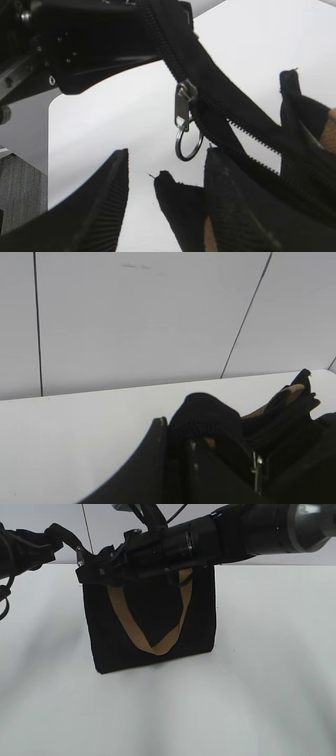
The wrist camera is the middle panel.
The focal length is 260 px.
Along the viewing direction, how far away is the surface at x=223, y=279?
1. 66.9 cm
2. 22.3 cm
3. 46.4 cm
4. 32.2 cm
3
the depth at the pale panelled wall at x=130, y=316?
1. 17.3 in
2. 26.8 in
1
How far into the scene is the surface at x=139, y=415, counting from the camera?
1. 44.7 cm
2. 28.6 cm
1
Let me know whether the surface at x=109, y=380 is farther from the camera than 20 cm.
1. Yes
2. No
1
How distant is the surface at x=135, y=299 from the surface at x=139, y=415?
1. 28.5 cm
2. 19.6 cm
2
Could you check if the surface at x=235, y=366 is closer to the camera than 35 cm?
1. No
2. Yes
1
